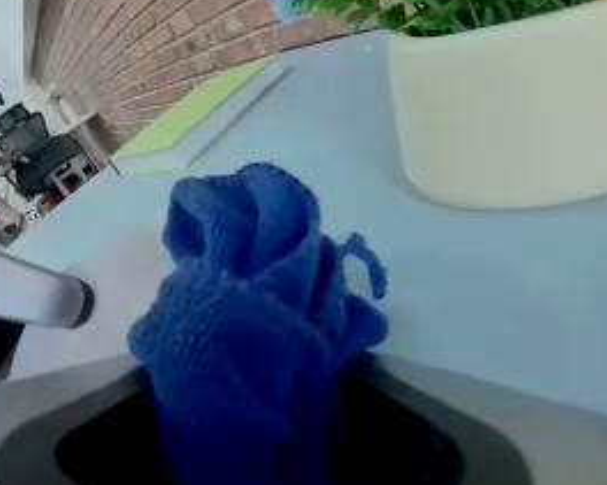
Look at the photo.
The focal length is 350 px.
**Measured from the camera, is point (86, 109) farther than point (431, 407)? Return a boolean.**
True

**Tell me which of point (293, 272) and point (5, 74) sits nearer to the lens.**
point (293, 272)

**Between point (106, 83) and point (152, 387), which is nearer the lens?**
point (152, 387)

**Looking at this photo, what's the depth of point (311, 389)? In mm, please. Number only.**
89

